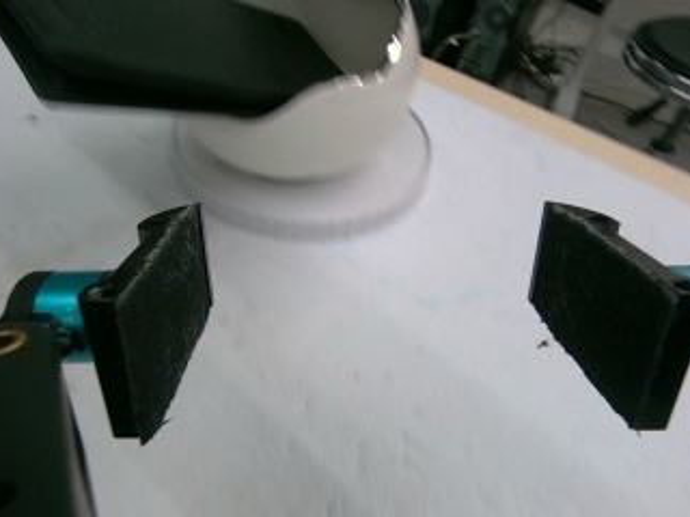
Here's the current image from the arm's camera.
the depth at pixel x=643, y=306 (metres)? 0.08 metres
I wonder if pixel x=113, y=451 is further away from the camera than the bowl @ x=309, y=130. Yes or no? no
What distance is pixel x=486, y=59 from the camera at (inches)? 62 inches
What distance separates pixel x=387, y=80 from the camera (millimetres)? 213 millimetres
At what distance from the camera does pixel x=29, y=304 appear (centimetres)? 8 centimetres
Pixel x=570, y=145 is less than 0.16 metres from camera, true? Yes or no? no
